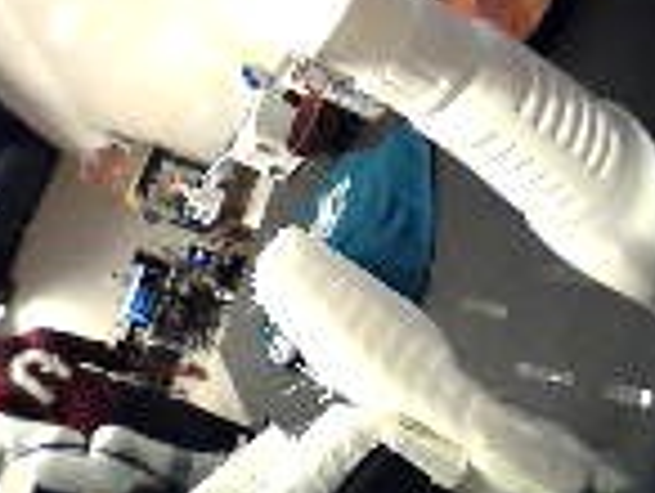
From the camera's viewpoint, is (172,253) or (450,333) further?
(172,253)

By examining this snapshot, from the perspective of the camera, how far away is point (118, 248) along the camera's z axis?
4.925 m

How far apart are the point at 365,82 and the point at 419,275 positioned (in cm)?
32.8

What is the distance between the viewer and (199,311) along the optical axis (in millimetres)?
4732

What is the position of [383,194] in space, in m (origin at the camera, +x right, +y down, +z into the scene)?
(0.077, -0.067, 0.463)

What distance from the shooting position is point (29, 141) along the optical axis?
365.3cm

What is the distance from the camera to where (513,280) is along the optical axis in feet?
0.944

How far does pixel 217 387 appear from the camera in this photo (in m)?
3.363

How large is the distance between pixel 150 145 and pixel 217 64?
156.5 centimetres

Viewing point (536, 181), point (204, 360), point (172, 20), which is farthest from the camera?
point (204, 360)

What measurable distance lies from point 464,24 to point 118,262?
589.0 cm

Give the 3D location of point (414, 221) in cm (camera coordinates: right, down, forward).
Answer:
(10.7, -2.7, 42.2)

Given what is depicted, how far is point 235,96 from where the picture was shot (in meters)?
1.378

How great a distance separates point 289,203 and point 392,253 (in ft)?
1.790

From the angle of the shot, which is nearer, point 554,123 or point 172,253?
point 554,123

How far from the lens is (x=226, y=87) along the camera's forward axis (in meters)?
1.305

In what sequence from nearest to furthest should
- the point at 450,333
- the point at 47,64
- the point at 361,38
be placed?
the point at 361,38 → the point at 450,333 → the point at 47,64

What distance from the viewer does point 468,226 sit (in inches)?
13.90

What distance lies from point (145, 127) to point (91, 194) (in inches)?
149.56

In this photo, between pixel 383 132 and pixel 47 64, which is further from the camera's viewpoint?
pixel 47 64

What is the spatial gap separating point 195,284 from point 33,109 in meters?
3.181

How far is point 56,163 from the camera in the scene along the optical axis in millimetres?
4576

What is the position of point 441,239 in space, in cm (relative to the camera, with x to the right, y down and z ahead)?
(12.7, -0.4, 38.4)
